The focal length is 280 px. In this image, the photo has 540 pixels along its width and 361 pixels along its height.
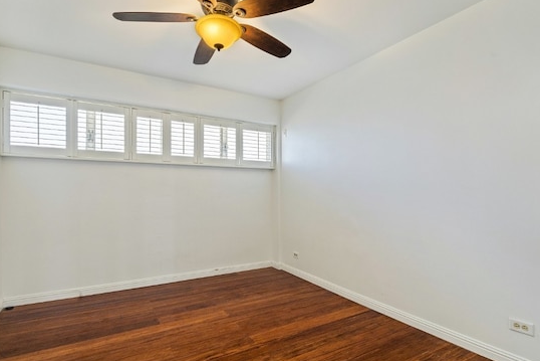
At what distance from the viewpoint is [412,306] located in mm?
2622

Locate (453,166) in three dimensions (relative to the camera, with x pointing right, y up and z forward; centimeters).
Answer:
(153, 11, 238)

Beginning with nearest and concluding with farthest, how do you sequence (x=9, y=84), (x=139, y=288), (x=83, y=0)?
1. (x=83, y=0)
2. (x=9, y=84)
3. (x=139, y=288)

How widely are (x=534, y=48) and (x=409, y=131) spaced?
3.24ft

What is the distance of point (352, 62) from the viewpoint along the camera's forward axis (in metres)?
3.28

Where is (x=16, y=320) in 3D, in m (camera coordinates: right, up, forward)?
(-2.43, -1.34, 2.62)

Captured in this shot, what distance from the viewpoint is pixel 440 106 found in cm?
250

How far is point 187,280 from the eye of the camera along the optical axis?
3.86 meters

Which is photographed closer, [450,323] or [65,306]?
[450,323]

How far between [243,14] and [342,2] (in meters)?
0.84

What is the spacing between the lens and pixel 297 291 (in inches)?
137

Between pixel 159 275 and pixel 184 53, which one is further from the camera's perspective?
pixel 159 275

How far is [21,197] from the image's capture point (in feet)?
9.88

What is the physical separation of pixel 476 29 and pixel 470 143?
2.89ft

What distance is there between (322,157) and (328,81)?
3.14ft

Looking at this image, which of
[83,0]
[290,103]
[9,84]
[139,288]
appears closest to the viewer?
[83,0]

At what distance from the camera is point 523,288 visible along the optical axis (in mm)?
1958

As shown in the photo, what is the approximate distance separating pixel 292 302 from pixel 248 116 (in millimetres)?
2716

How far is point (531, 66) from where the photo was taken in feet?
6.53

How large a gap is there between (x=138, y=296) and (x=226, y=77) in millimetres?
2901

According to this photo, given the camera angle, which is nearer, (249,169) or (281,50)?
(281,50)

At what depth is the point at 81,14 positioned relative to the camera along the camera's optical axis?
239 cm

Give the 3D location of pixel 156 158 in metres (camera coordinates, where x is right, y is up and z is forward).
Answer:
(-1.50, 0.28, 3.70)
